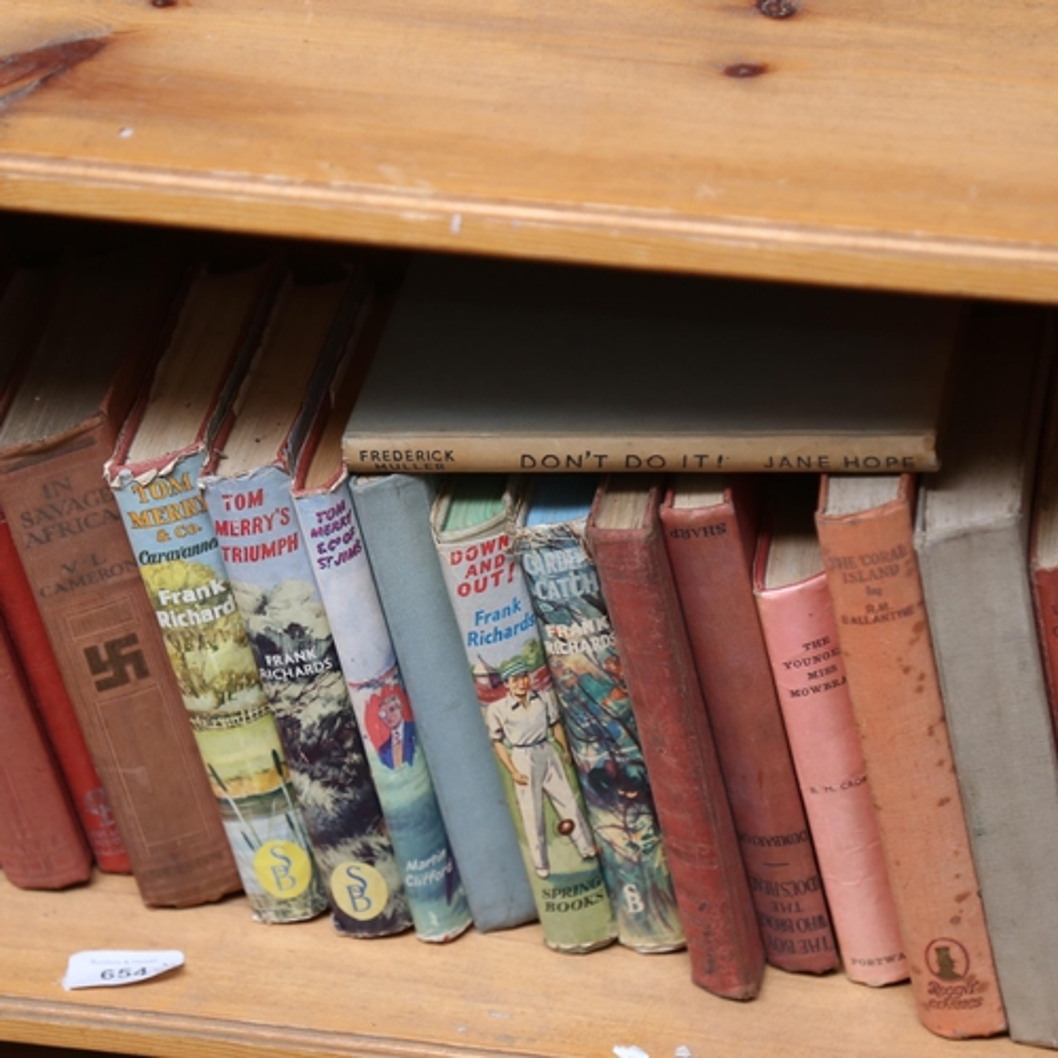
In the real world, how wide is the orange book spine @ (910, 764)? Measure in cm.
About 2.9 cm, judging by the image.
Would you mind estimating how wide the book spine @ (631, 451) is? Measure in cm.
I'd put it at 1.3 cm.
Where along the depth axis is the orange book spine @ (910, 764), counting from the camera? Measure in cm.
Depth: 87.6 cm.
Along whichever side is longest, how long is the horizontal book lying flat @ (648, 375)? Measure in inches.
About 8.0 in.
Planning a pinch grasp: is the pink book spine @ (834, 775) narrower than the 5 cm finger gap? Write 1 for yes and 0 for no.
1
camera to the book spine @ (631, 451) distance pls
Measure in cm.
86.0 cm from the camera.
